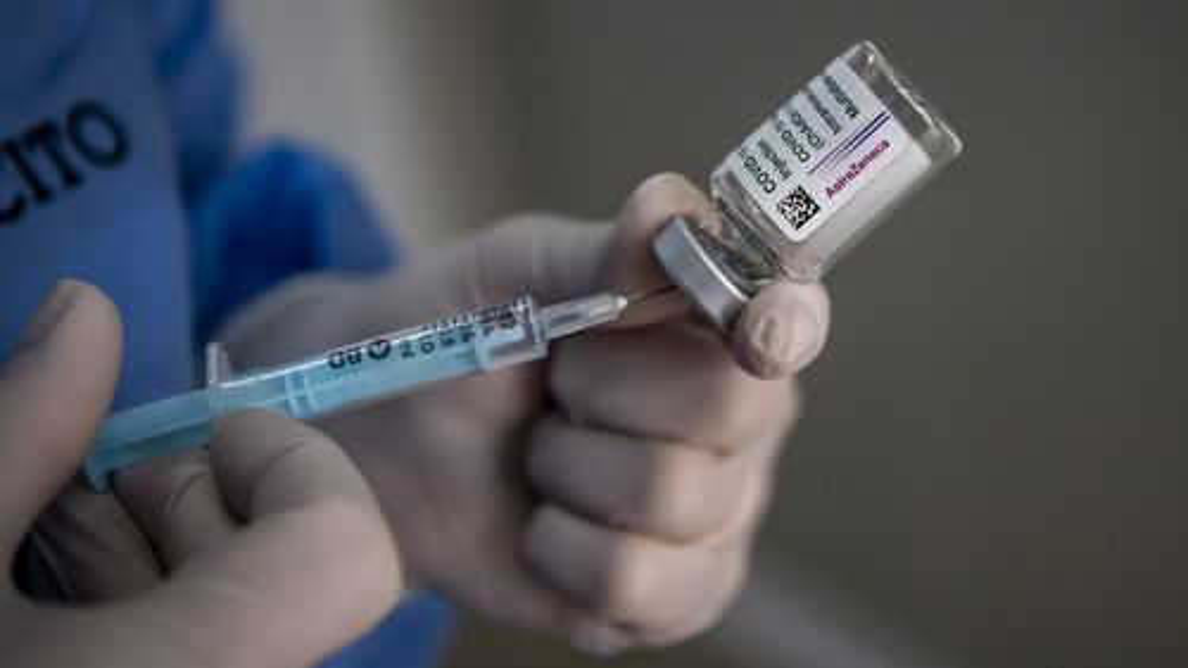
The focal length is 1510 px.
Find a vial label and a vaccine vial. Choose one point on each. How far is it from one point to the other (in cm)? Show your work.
Vial label: at (823, 150), depth ≈ 24.6 cm
Vaccine vial: at (809, 184), depth ≈ 24.8 cm
Difference across the image ≈ 0.6 cm
Depth difference = 24.8 − 24.6 = 0.2 cm
Total distance = √(difference across the image² + depth difference²) = √(0.6² + 0.2²) = 0.6 cm
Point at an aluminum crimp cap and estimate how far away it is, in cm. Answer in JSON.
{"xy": [697, 274], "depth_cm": 26.3}
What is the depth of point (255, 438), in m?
0.26
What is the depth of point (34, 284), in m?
0.28
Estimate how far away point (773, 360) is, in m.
0.26
